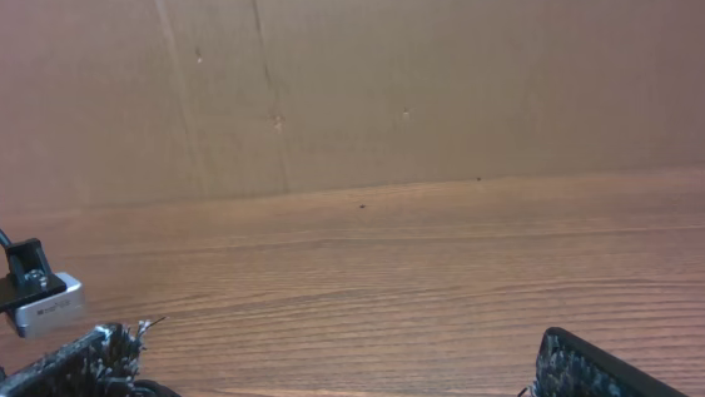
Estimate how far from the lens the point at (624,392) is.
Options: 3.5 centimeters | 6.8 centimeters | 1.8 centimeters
6.8 centimeters
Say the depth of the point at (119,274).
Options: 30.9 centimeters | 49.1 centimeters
49.1 centimeters
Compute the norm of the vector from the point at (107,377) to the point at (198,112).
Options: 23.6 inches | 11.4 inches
23.6 inches
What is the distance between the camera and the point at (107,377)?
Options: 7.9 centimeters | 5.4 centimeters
7.9 centimeters
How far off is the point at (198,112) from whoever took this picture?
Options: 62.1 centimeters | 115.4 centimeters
62.1 centimeters
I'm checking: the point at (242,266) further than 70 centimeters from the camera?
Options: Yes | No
No
